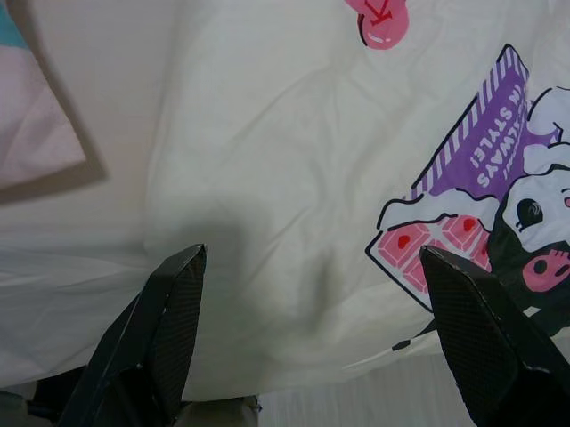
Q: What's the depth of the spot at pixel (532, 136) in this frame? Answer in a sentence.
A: The spot at pixel (532, 136) is at a depth of 27.1 cm.
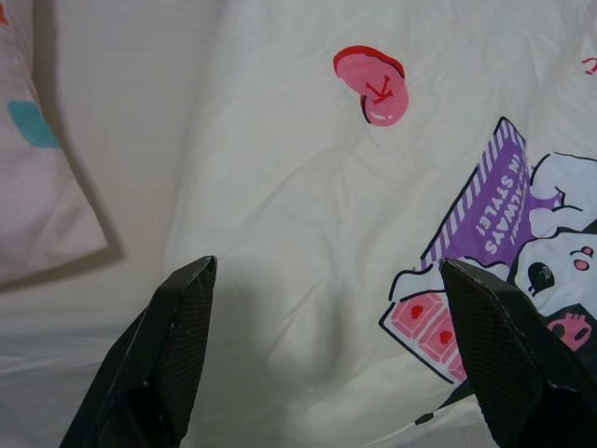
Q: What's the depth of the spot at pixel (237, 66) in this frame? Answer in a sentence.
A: The spot at pixel (237, 66) is at a depth of 29.1 cm.
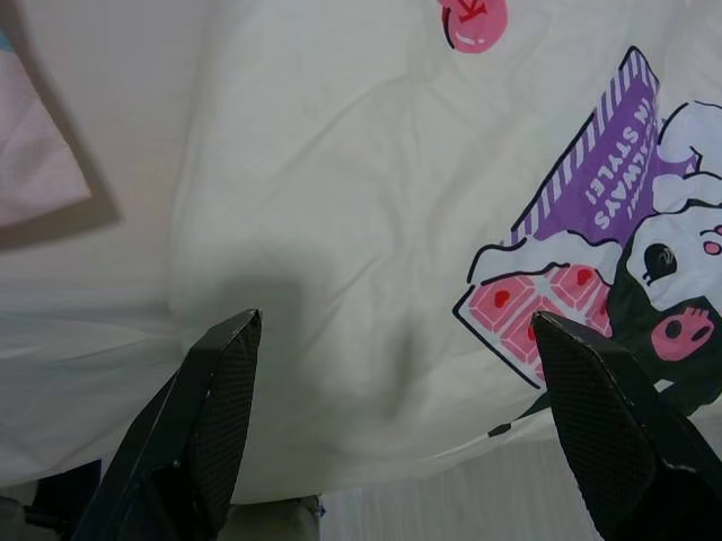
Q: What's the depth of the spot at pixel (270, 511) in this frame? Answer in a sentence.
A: The spot at pixel (270, 511) is at a depth of 28.7 cm.
